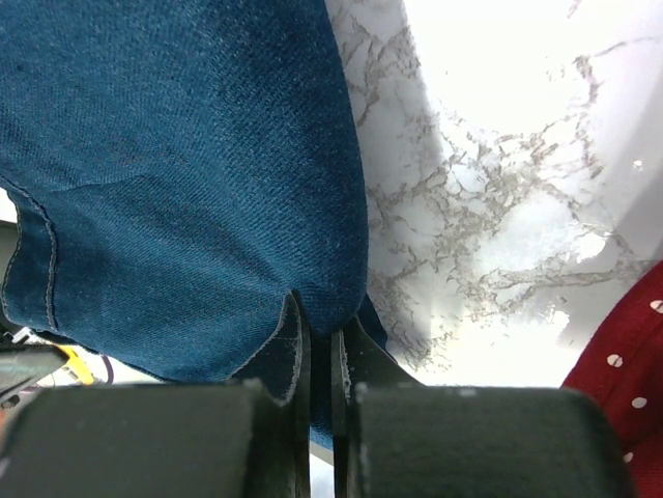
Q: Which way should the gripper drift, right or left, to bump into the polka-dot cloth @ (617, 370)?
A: Right
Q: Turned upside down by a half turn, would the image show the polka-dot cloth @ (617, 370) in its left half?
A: Yes
